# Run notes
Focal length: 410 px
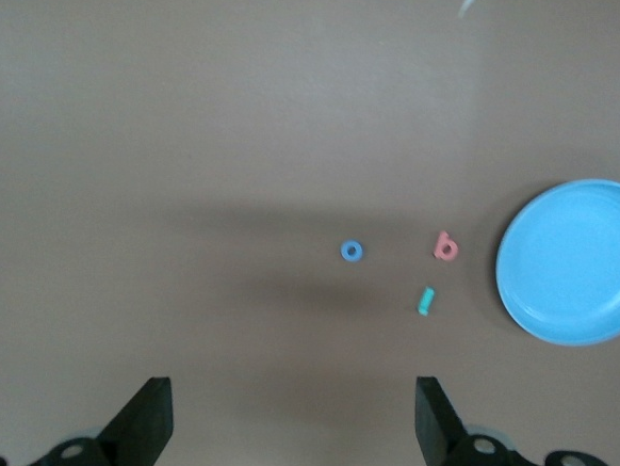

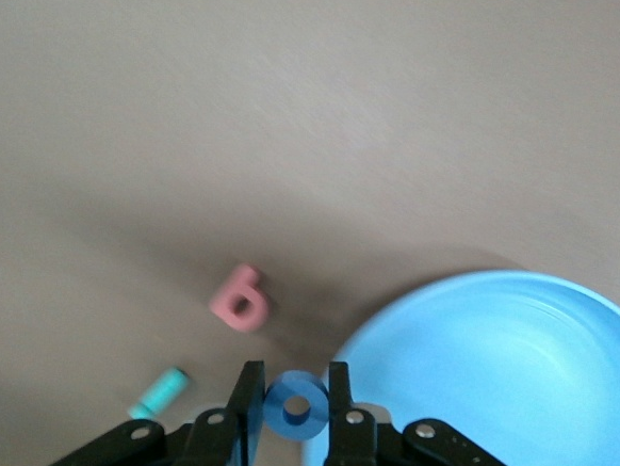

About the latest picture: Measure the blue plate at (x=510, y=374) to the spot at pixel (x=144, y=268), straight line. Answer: ~0.211 m
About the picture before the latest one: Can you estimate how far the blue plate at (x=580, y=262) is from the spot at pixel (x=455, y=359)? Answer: ~0.191 m
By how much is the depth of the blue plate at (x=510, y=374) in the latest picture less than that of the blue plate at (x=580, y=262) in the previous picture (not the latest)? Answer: 0.255 m
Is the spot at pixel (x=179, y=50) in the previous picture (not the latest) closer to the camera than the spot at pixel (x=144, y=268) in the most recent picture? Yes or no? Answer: no
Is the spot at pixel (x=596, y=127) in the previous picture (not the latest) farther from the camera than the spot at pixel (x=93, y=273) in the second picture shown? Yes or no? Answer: yes
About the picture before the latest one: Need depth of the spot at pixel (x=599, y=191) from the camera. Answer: ~0.457 m
